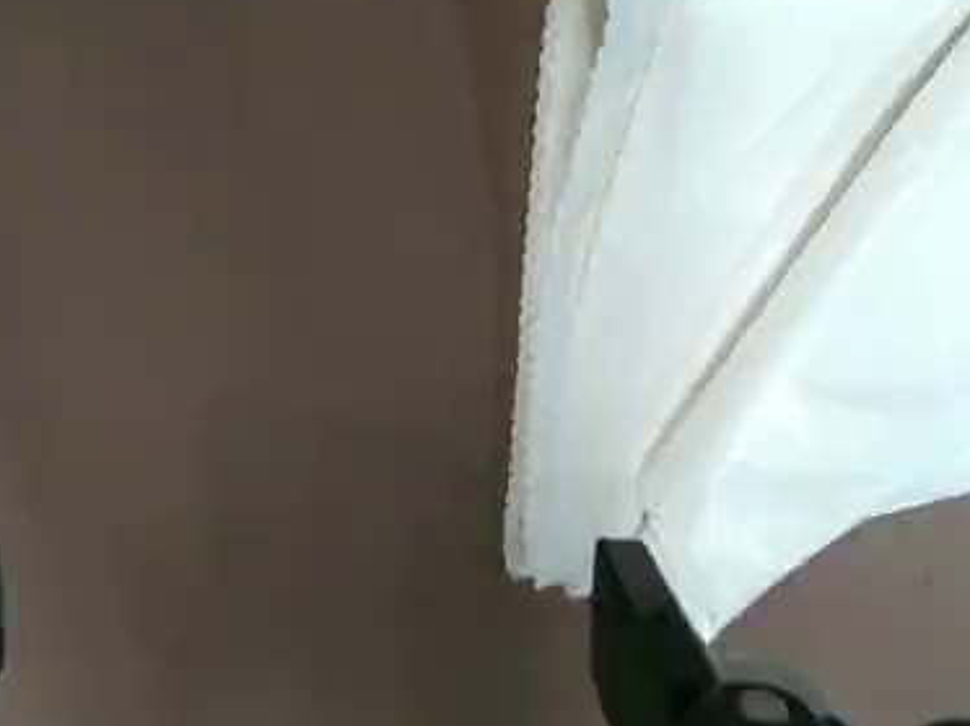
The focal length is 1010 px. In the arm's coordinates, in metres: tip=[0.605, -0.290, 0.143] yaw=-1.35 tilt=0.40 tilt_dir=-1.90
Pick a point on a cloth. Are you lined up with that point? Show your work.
Cloth: at (857, 213)
Where the gripper would land: (162, 248)
Offset right in the picture ≈ 0.232 m
Offset up in the picture ≈ -0.010 m, ignoring height (the point only appears above the landing spot because of the viewpoint)
Picture right, in the arm's axes = (cos(yaw), sin(yaw)) = (cos(-1.35), sin(-1.35)) = (0.219, -0.976)
Picture up, in the arm's axes = (-sin(yaw), cos(yaw)) = (0.976, 0.219)
Move = offset right × picture right + offset up × picture up = 0.232 × (0.219, -0.976) + (-0.010) × (0.976, 0.219) = (0.041, -0.229) m
Goal = tip + move = (0.605, -0.290) + (0.041, -0.229) = (0.646, -0.519) m
Length of the move = √(0.041² + (-0.229)²) = 0.233 m
Lined up (within 0.02 m)? 0.233 ≥ 0.02, so no
